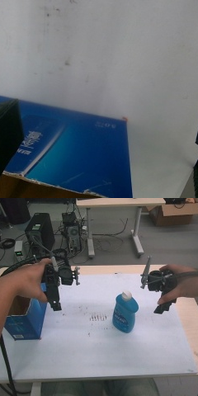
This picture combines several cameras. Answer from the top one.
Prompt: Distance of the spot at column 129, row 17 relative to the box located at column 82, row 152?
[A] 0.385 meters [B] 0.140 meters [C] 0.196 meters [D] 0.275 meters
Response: C

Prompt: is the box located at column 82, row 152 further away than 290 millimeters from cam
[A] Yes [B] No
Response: B

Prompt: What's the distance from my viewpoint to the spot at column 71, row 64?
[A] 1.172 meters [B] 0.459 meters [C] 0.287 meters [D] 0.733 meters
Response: C

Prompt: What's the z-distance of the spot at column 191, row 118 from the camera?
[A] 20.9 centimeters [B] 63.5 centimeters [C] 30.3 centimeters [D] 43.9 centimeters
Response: C

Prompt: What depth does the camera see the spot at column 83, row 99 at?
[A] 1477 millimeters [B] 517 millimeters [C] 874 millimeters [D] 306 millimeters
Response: D

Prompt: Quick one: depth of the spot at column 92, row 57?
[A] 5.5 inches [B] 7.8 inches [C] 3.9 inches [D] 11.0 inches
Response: D

